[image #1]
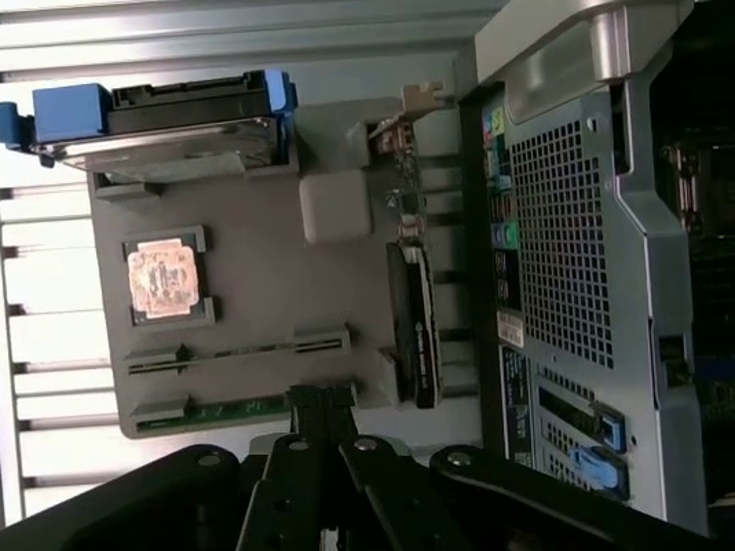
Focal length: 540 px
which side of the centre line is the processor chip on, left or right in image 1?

Left.

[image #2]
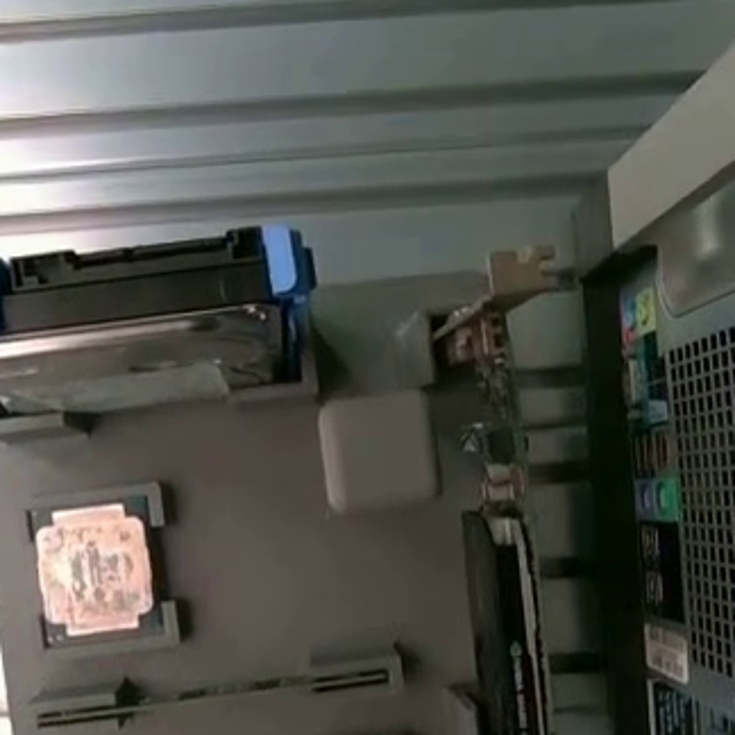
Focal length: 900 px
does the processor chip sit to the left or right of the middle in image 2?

Left.

